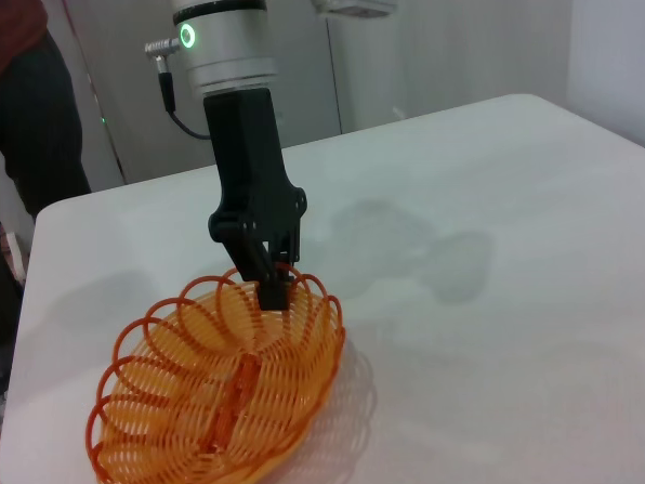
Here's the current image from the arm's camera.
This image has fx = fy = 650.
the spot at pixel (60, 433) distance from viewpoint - 42 cm.
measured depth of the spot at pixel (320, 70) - 200 cm.
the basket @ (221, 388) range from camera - 42 cm.
